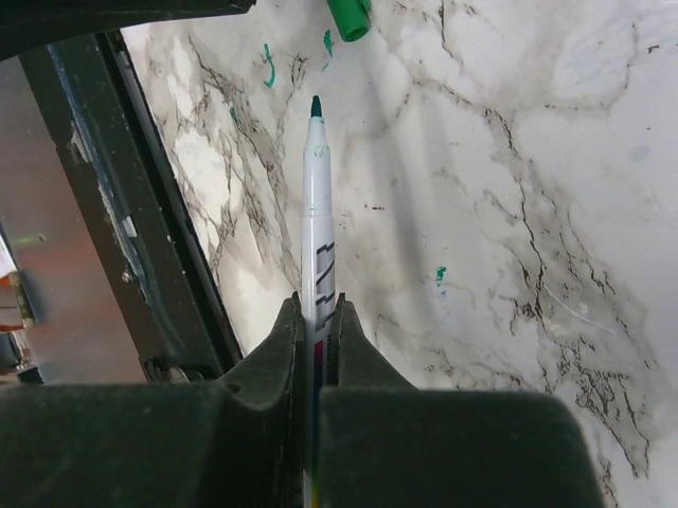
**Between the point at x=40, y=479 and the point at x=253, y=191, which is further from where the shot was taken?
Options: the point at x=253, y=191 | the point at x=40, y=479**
the point at x=253, y=191

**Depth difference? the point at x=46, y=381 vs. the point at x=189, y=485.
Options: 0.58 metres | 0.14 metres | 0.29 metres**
0.58 metres

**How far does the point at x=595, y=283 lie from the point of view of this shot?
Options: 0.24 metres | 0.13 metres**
0.13 metres

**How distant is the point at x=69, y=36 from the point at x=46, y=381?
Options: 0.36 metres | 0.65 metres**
0.65 metres

